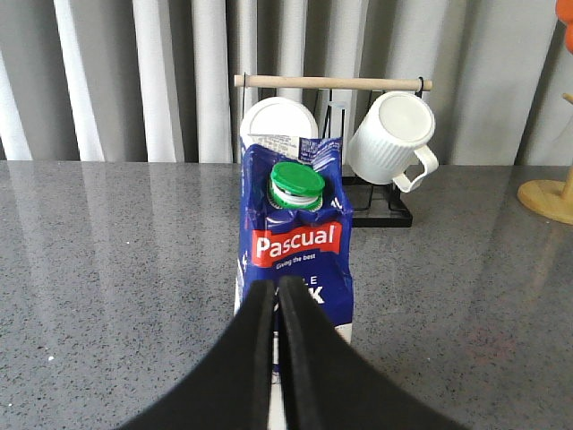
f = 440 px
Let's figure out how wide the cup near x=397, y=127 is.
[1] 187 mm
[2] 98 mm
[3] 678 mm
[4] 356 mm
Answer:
[2]
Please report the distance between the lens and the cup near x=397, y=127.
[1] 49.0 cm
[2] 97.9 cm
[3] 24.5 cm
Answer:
[1]
